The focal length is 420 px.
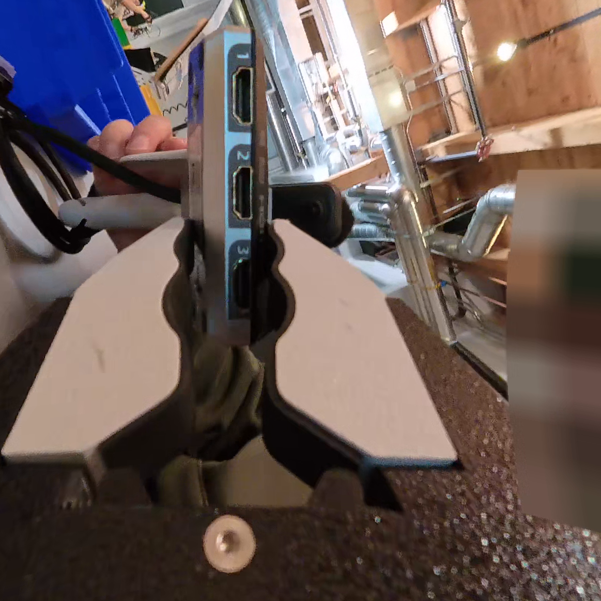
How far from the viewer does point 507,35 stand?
3275mm

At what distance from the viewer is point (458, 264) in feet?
14.11

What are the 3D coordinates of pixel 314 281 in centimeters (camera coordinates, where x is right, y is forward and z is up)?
(0.2, 10.0, 0.5)

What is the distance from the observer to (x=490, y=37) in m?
3.42

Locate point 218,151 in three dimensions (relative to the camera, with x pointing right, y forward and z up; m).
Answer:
(-0.023, 0.111, 0.042)

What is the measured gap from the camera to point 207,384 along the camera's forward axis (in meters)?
0.41

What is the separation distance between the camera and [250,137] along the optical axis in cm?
11.2

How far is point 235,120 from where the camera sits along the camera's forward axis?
11.0cm

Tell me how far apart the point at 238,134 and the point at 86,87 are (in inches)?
10.92

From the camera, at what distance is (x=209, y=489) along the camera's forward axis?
0.33 metres

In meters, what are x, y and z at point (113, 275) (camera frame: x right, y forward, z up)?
(-0.045, 0.093, 0.006)

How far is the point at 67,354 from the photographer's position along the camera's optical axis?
0.07 m

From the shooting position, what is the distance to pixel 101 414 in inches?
2.58
